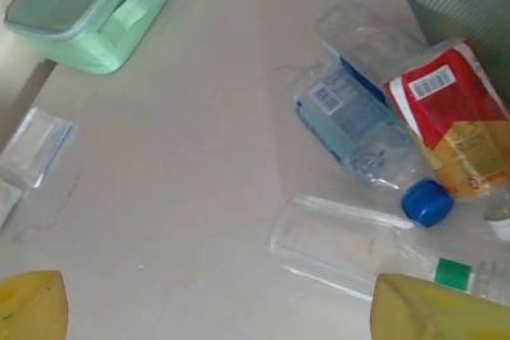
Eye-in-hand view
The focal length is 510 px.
To bring the tool in line with the green cap, nudge it right.
Lining my fingers up with the flattened red-labelled bottle takes a sideways move of 14 cm to the right.
Along the gripper's pointing direction, the flattened red-labelled bottle lies ahead of the fingertips by 21 cm.
